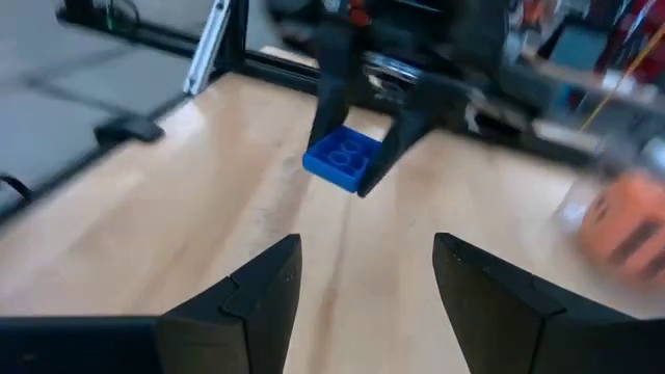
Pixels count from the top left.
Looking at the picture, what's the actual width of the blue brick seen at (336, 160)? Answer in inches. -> 1.3 inches
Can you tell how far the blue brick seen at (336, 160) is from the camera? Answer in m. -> 0.191 meters
